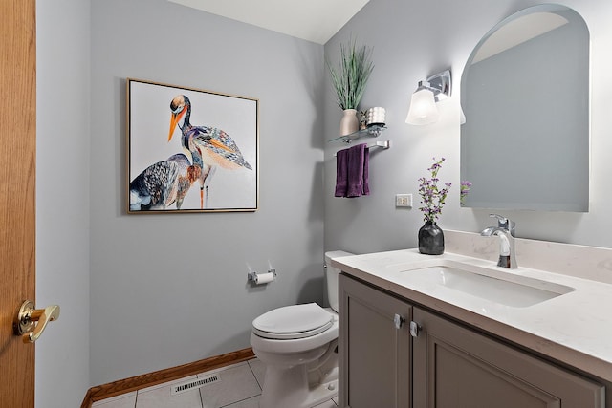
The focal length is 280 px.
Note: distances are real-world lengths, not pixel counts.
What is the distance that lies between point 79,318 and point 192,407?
0.78 metres

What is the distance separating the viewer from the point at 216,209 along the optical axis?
192 cm

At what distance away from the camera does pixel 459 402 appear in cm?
70

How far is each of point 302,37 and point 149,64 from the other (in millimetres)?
1154

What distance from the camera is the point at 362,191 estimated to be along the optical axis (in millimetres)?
1765

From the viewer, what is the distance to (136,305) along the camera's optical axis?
174cm

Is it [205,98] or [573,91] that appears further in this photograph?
[205,98]

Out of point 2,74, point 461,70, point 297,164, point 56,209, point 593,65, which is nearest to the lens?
point 2,74

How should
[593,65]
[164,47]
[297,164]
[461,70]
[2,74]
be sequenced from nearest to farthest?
[2,74] < [593,65] < [461,70] < [164,47] < [297,164]

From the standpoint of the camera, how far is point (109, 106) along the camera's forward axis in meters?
1.66

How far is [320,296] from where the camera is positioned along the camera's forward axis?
234 cm

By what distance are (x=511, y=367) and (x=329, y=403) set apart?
1.31 m

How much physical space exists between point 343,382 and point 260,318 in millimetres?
632

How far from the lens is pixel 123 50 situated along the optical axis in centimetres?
168

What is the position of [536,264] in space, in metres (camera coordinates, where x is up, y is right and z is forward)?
(-0.22, 0.84, 1.01)

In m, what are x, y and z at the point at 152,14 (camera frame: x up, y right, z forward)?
(1.20, -0.97, 1.76)

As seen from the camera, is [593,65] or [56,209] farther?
[56,209]

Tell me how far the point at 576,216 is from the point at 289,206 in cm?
163

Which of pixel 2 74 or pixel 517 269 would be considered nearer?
pixel 2 74

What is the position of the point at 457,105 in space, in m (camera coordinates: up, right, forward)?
(0.46, 0.71, 1.30)

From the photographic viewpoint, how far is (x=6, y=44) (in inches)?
19.2

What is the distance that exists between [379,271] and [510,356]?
1.46ft

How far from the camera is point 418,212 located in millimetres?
1505
